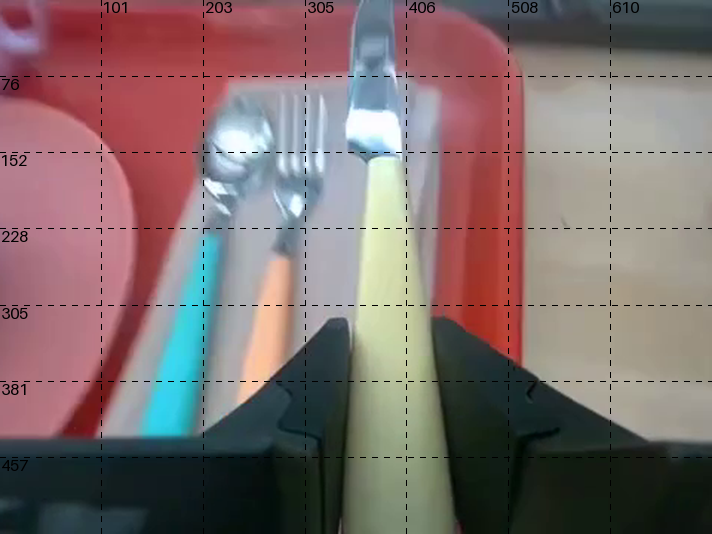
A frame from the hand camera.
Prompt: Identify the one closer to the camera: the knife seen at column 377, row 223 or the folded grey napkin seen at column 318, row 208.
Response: That would be the knife.

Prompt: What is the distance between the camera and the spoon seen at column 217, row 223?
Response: It's 233 millimeters away.

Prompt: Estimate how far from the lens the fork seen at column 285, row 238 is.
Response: The camera is 227 millimeters from the fork seen at column 285, row 238.

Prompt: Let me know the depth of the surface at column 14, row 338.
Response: About 218 millimeters.

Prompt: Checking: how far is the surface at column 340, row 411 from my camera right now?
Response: Somewhere near 76 millimeters.

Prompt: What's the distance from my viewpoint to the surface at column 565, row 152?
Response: About 252 millimeters from the camera.

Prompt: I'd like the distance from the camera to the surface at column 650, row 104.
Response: The camera is 261 millimeters from the surface at column 650, row 104.

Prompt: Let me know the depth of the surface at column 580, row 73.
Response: I'd say 277 millimeters.

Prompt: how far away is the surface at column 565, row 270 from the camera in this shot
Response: It's 221 millimeters away.

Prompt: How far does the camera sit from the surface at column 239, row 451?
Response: Estimated at 34 millimeters.

